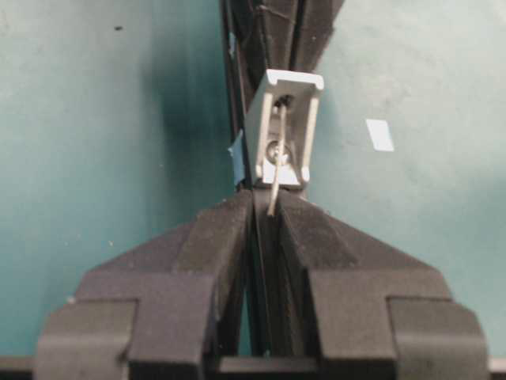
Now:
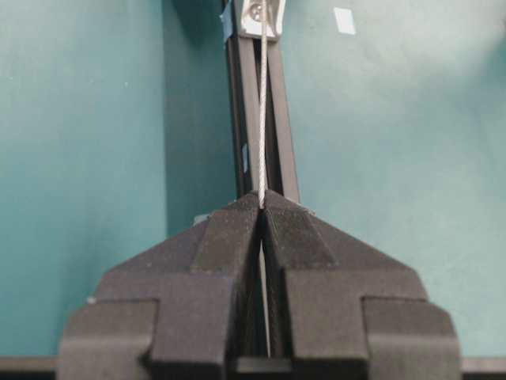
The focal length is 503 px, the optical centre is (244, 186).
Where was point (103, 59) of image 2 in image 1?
[83, 209]
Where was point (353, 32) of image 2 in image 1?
[391, 148]
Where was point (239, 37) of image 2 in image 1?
[254, 187]
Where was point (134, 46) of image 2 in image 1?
[123, 188]
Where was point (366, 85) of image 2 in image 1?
[412, 218]
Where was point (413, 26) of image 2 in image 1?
[461, 136]
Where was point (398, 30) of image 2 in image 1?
[445, 142]
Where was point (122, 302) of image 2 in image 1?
on the gripper
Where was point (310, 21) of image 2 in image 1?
[339, 139]
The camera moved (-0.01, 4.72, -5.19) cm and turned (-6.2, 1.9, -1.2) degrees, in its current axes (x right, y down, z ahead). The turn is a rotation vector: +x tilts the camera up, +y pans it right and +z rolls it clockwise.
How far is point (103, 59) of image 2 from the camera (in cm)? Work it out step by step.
In image 1: (83, 209)
Lens distortion: small
Without the rotation = (83, 209) rotated by (6.2, -1.9, 1.2) degrees = (64, 151)
Parallax in y = 151 - 59 = 92 px
Pixels from centre = 151 - 186 = -35 px
Depth = (focal length * move down - pixels from centre * move ahead) / parallax = (503 * 4.72 - (-35) * (-5.19)) / 92 = (2374.16 - 181.65) / 92 = 2192.51 / 92 = 23.8 cm
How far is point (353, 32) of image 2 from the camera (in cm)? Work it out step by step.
In image 1: (391, 148)
Lens distortion: small
Without the rotation = (391, 148) rotated by (6.2, -1.9, 1.2) degrees = (376, 96)
Parallax in y = 96 - 32 = 64 px
Pixels from centre = 96 - 186 = -90 px
Depth = (focal length * move down - pixels from centre * move ahead) / parallax = (503 * 4.72 - (-90) * (-5.19)) / 64 = (2374.16 - 467.1) / 64 = 1907.06 / 64 = 29.8 cm
